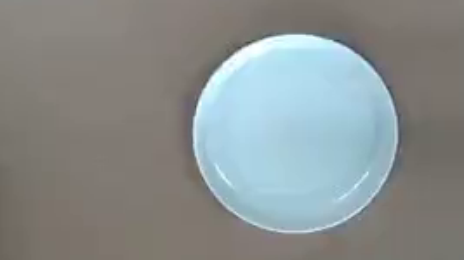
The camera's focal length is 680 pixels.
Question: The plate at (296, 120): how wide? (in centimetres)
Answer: 18.4 centimetres

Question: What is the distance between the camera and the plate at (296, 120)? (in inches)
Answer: 24.4 inches

